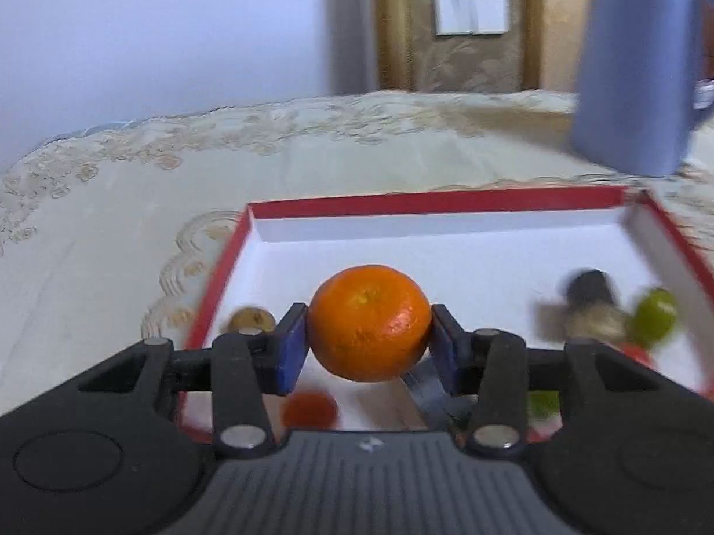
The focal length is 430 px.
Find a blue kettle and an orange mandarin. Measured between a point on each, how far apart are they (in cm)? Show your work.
Blue kettle: at (638, 73), depth ≈ 35.6 cm
Orange mandarin: at (370, 322), depth ≈ 12.8 cm
Offset in the image plane ≈ 31.4 cm
Depth offset = 35.6 − 12.8 = 22.8 cm
Distance = √(offset in the image plane² + depth offset²) = √(31.4² + 22.8²) = 38.8 cm
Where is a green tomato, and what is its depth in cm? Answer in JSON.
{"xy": [654, 314], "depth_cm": 20.2}
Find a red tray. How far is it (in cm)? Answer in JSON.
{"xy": [689, 258], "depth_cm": 23.8}
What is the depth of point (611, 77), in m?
0.38
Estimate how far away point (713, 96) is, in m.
0.34
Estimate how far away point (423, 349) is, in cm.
13.4
